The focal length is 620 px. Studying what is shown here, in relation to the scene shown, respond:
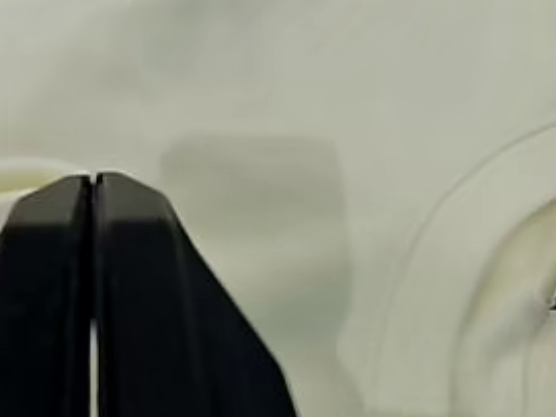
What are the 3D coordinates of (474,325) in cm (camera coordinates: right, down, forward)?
(5.0, 3.1, 18.2)

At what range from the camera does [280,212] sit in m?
0.178

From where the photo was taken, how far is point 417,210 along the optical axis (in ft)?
0.626

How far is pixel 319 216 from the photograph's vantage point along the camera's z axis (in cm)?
18.1

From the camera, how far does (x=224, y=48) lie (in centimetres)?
19.1

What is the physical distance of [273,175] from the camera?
18.1 centimetres

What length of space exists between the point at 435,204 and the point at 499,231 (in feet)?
0.056

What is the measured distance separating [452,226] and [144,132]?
0.090 m

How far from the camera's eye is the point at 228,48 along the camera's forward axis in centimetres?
19.1

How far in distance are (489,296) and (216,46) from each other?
4.08 inches

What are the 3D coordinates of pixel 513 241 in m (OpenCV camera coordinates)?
(0.062, 0.009, 0.186)

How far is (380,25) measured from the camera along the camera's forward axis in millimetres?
208

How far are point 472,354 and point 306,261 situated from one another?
0.162ft

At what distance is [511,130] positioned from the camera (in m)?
0.205

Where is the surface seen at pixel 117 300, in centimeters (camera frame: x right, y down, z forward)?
(-1.7, 1.0, 6.6)

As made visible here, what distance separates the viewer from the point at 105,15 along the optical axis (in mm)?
178

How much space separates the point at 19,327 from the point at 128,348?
12 millimetres
